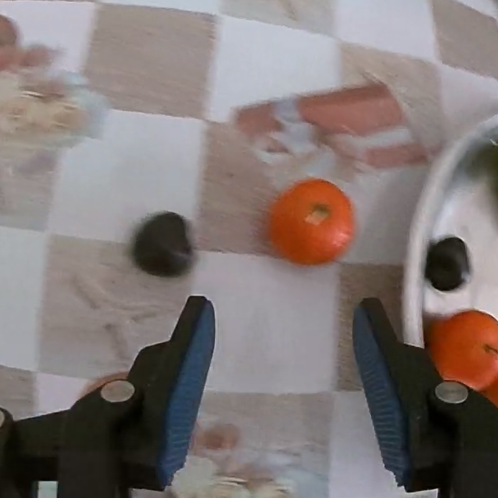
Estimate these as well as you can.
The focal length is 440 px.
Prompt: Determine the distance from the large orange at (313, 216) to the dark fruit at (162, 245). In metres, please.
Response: My estimate is 0.061 m.

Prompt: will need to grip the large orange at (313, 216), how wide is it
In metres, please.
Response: That'd be about 0.036 m.

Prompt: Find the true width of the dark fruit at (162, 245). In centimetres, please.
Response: 2.4 cm, roughly.

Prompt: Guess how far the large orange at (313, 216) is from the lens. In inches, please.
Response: I'd estimate 6.9 in.

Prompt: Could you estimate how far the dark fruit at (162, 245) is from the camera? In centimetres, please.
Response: The camera is 16.9 cm from the dark fruit at (162, 245).

